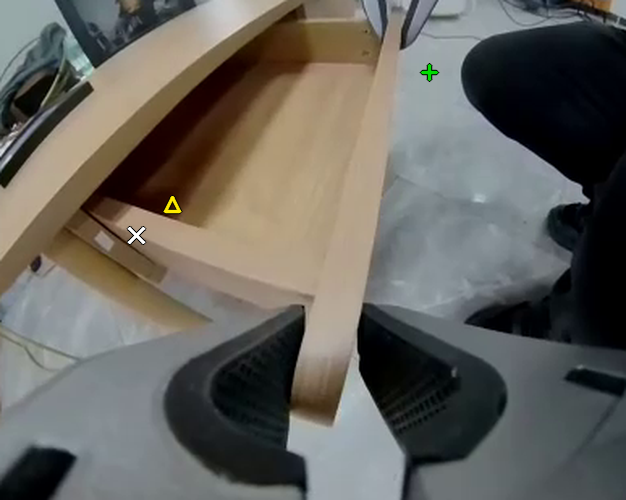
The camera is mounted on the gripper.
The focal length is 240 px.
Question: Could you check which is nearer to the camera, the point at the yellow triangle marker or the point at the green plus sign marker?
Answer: the point at the yellow triangle marker

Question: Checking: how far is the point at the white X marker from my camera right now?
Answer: 5.0 in

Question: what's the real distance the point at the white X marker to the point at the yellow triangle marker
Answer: 2.2 in

